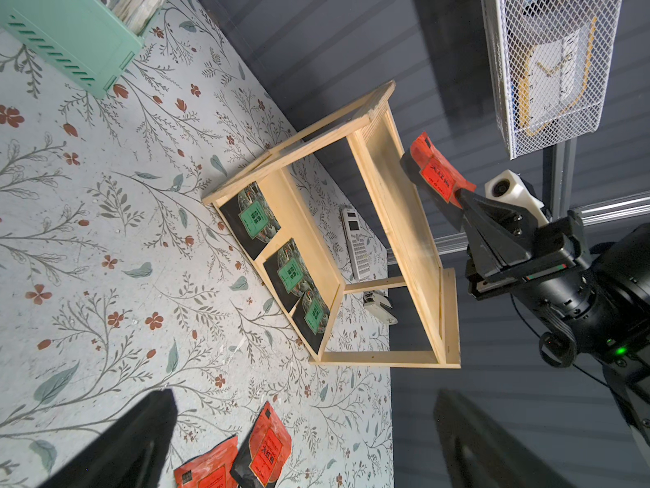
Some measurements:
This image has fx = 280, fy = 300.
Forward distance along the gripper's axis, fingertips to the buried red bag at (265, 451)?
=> Estimated 14.4 cm.
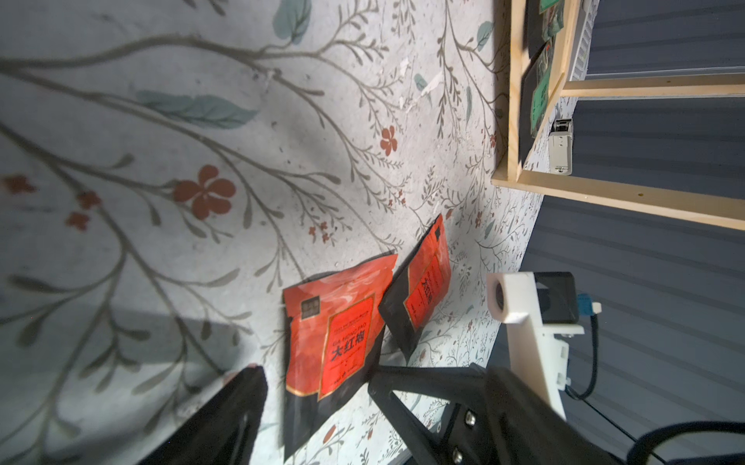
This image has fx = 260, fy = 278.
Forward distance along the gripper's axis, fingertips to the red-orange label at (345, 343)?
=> Estimated 4.2 cm.
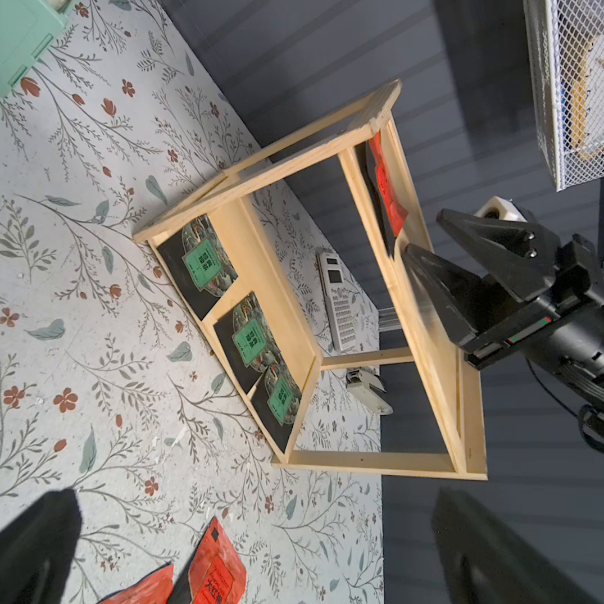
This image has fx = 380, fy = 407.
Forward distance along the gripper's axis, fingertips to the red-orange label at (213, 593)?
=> Estimated 13.2 cm.
